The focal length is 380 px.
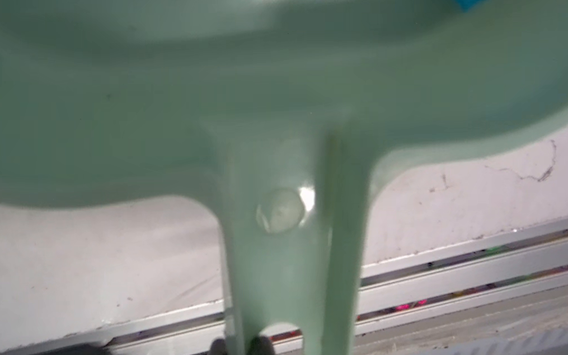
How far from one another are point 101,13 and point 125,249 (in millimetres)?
74

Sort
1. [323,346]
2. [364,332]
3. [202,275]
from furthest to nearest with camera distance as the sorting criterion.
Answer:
[364,332], [202,275], [323,346]

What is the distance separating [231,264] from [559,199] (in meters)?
0.135

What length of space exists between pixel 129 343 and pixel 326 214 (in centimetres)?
12.7

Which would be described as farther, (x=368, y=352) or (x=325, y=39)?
(x=368, y=352)

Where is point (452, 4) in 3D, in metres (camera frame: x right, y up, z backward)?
(0.036, 0.035, -0.084)

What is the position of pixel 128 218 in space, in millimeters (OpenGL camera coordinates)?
(-47, -11, -111)

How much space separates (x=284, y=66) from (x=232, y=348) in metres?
0.059

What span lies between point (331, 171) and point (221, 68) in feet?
0.101

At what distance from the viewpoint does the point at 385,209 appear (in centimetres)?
13.5

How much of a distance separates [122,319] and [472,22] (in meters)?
0.147

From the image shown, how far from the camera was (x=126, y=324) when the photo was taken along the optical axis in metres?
0.151

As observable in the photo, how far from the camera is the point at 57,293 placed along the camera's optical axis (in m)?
0.126

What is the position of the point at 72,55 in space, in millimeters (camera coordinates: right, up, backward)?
(-44, 24, -72)

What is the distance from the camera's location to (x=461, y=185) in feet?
0.443

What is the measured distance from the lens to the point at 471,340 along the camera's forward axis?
0.748ft

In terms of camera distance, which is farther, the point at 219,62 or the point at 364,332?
the point at 364,332

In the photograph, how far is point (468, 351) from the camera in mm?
240

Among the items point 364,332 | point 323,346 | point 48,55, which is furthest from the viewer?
point 364,332

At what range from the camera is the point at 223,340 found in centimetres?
8.8

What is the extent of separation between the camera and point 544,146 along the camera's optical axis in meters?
0.132

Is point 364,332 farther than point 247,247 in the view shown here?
Yes

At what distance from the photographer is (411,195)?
0.133 metres
